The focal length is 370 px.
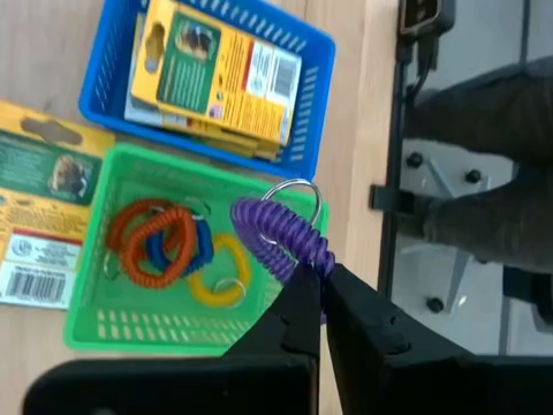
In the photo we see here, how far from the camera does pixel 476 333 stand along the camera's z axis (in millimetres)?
1685

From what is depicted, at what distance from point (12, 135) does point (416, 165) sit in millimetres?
1419

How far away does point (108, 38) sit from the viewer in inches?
8.42

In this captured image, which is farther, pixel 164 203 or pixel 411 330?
pixel 164 203

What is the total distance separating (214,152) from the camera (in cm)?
23.4

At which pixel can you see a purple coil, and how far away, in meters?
[281, 234], 0.110 meters

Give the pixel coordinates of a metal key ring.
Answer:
[301, 196]

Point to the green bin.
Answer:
[145,336]

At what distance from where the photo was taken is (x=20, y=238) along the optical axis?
222 millimetres

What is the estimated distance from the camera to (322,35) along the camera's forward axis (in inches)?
10.78

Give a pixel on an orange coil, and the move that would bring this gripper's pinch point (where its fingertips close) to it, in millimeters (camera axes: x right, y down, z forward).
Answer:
(134, 226), offset (-110, -7, 148)

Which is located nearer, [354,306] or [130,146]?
[354,306]

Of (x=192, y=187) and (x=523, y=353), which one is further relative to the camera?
(x=523, y=353)

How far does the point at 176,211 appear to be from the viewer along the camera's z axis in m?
0.243

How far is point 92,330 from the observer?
0.694 ft

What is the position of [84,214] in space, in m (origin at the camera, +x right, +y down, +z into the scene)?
(-0.121, 0.005, 0.237)

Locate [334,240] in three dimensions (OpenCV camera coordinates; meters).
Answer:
(0.054, 0.030, 0.344)

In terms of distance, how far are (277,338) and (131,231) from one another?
0.199 metres

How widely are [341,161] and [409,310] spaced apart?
52.11 inches

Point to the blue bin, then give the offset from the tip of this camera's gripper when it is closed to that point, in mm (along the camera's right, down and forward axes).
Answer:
[312,70], offset (15, -125, 177)

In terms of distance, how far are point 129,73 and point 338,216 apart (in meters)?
0.207

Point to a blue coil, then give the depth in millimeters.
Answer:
(173,248), 263 millimeters

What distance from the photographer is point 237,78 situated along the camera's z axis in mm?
263
